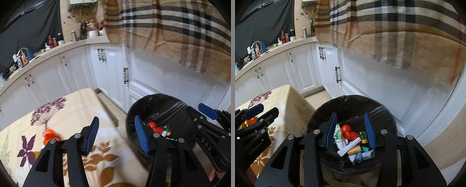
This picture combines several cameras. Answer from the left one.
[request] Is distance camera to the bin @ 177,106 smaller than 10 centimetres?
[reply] no
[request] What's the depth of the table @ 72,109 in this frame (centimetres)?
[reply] 22.6 centimetres or so.
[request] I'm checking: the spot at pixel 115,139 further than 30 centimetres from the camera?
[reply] no
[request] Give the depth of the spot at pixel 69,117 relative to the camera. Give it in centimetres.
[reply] Depth: 20.4 centimetres.
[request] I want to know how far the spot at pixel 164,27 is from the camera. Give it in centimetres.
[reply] Depth: 19.6 centimetres.
